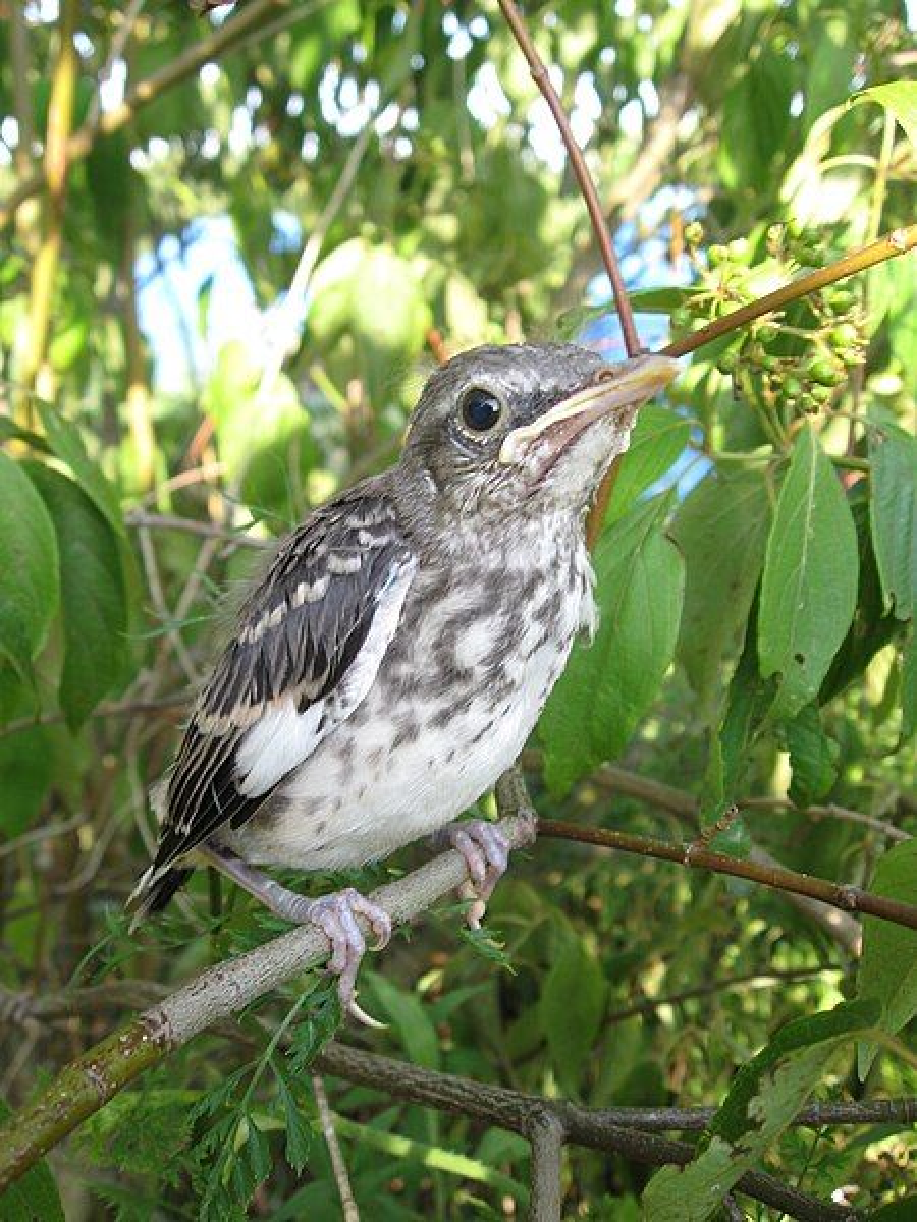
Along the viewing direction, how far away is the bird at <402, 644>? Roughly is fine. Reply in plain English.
Somewhere near 32 centimetres.

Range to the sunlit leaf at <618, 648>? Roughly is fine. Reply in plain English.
Somewhere near 31 centimetres.

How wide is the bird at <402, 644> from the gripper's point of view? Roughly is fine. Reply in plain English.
Somewhere near 5 centimetres.

